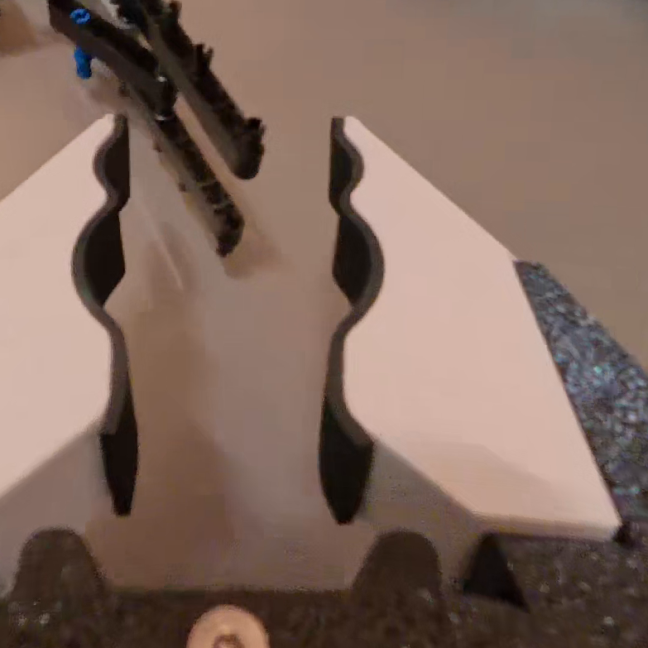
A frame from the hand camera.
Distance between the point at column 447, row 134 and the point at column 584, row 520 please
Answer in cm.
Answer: Around 19.7 cm
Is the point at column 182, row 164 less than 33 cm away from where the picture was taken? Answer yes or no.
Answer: Yes
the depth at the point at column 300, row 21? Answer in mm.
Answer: Around 237 mm
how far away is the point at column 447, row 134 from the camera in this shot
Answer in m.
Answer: Around 0.246 m
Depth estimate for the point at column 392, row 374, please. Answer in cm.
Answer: Around 8.2 cm
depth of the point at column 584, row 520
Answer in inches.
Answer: Around 2.8 in
